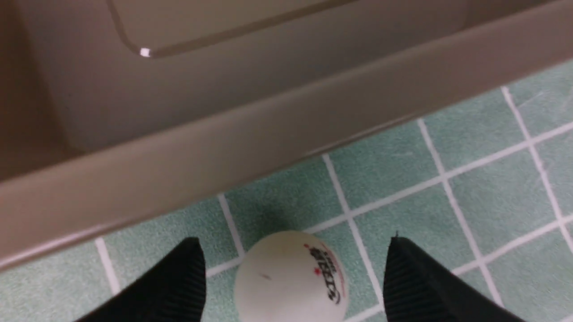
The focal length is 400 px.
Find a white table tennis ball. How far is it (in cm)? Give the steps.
Location: (291, 283)
Edges: (236, 276), (346, 276)
Apparent size = 346 − 236 = 110 px
Real size ≈ 3.7 cm
Depth = focal length × real size ÷ apparent size = 400 × 3.7 ÷ 110 = 13.5 cm
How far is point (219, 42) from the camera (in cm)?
17.1
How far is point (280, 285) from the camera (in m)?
0.125
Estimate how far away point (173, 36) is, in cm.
16.7
